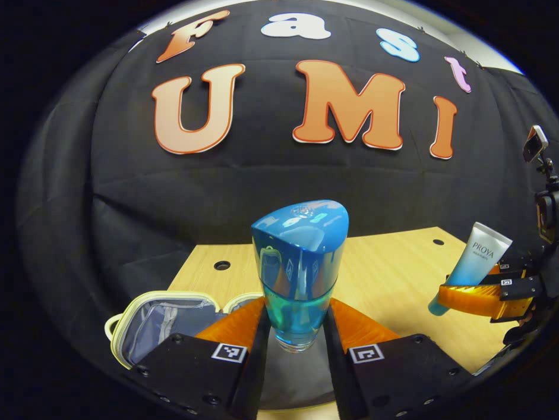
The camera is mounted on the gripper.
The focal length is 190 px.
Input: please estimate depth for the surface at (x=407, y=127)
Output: Close to 51.2 cm.
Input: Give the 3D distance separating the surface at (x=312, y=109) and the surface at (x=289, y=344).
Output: About 59.5 cm.
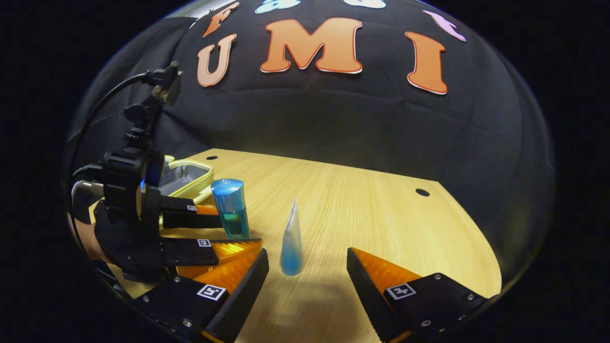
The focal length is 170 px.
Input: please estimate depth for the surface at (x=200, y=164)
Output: Close to 40.7 cm.
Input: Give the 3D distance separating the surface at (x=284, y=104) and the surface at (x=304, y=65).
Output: About 18.1 cm.
